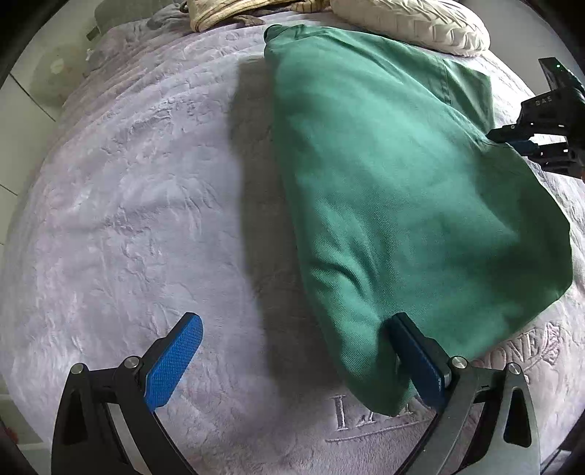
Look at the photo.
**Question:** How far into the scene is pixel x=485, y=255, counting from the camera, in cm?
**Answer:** 11.2

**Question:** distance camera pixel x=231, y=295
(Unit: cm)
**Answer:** 14.4

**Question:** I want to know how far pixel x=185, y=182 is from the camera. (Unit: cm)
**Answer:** 17.3

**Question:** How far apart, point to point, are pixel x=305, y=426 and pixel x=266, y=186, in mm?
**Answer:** 172

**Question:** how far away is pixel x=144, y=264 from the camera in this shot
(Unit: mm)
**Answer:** 160

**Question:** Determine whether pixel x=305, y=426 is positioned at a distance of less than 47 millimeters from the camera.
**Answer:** No.

